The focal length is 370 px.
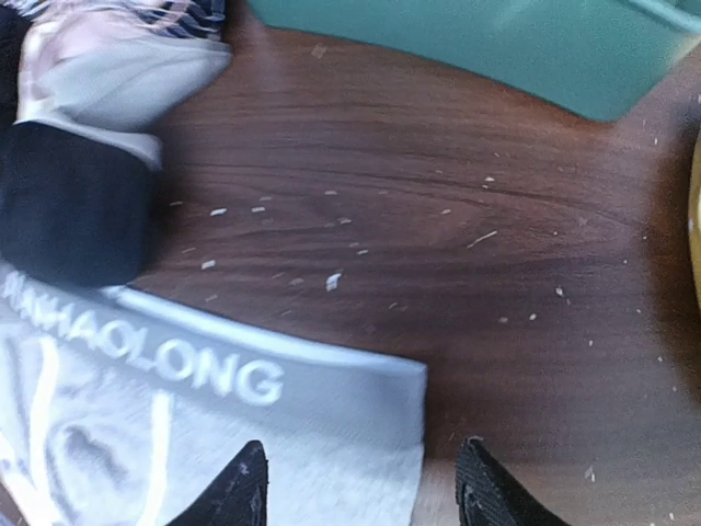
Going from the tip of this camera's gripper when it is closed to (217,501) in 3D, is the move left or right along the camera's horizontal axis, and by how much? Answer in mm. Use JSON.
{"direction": "left", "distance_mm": 30}

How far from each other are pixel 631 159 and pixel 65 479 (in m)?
0.376

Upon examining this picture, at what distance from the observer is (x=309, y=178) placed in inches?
6.49

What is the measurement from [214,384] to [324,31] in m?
0.185

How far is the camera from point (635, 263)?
133 mm

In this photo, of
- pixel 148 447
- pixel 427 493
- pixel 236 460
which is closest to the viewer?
pixel 236 460

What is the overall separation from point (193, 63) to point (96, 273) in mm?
120

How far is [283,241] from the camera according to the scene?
6.37 inches

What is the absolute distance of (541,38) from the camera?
0.111 m

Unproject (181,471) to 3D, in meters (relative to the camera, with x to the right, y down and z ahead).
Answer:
(-0.087, 0.105, 0.151)

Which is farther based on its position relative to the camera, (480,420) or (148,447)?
(148,447)

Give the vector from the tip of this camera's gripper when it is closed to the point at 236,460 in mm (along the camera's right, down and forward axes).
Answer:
(-31, -6, -14)

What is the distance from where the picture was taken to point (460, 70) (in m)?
0.162

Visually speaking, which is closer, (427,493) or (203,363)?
(427,493)

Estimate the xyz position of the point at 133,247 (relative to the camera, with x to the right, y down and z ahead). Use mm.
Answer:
(-103, -6, 151)

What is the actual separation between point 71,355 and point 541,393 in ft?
0.814

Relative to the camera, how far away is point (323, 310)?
0.503 feet

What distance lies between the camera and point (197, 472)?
0.490 feet

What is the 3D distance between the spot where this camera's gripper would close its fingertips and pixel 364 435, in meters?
0.052

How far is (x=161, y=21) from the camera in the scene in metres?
0.134

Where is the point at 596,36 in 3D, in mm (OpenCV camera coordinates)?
(84, -78, 94)

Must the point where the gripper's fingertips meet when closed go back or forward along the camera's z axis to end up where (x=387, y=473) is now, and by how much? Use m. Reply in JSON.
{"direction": "forward", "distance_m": 0.045}

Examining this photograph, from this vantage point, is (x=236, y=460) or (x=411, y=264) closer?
(x=236, y=460)

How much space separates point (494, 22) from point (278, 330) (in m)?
0.153

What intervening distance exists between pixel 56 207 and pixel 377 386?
16.0 centimetres

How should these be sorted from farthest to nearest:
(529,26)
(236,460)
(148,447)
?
(148,447) → (529,26) → (236,460)

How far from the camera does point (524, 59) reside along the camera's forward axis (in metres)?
0.128
